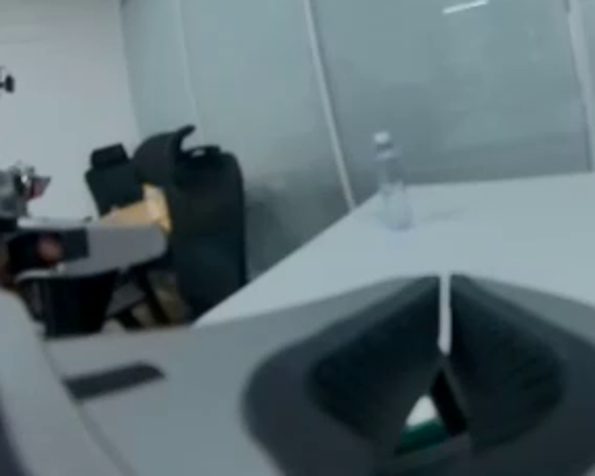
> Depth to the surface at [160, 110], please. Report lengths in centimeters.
Maybe 255.0cm.
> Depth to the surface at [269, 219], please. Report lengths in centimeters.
Maybe 207.9cm.
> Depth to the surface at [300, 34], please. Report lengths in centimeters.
Maybe 132.4cm.
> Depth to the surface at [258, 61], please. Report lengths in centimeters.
Maybe 158.0cm.
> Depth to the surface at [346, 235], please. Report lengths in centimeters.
Maybe 81.5cm.
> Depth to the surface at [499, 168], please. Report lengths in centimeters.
Maybe 98.5cm.
